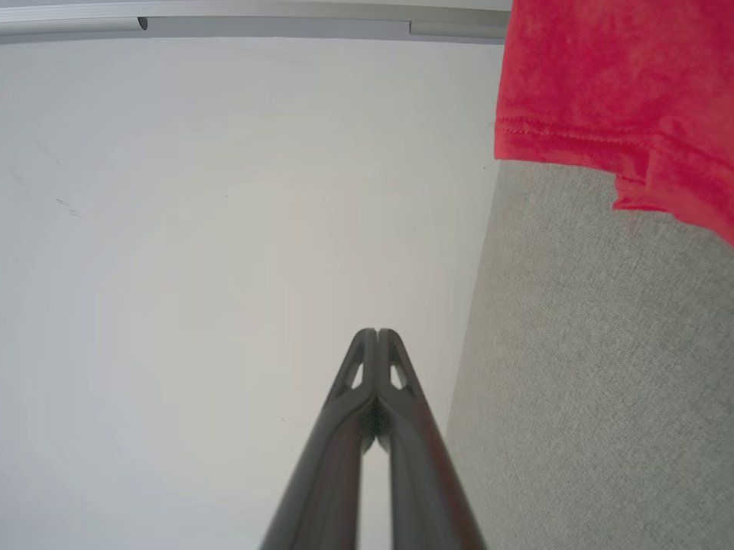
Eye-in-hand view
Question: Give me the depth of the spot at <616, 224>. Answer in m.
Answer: ~0.187 m.

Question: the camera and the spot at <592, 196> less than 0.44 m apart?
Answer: Yes.

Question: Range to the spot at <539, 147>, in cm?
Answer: ~16.5 cm.

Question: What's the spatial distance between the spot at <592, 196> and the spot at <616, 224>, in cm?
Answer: ~2.8 cm.

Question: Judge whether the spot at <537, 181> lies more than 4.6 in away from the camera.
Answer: Yes.

